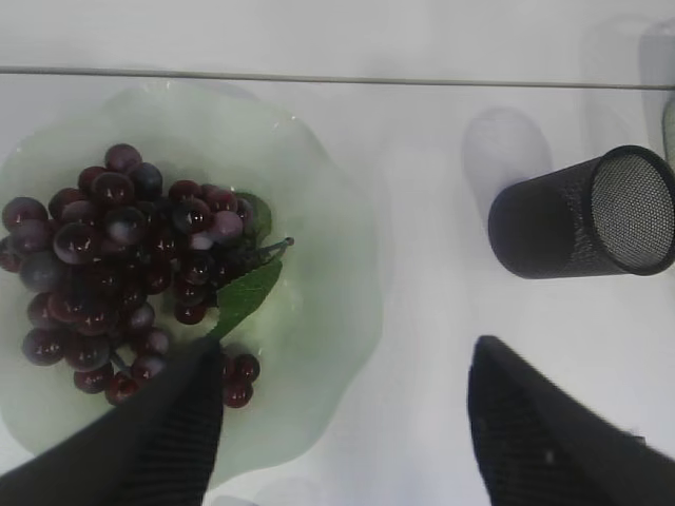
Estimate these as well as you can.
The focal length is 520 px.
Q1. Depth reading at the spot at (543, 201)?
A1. The spot at (543, 201) sits about 35.8 cm away.

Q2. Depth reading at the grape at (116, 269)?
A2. The grape at (116, 269) sits about 25.1 cm away.

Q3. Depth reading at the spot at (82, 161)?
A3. The spot at (82, 161) sits about 28.9 cm away.

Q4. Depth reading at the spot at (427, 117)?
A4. The spot at (427, 117) sits about 40.5 cm away.

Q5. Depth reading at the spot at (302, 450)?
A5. The spot at (302, 450) sits about 33.6 cm away.

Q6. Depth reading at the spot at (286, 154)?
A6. The spot at (286, 154) sits about 32.4 cm away.

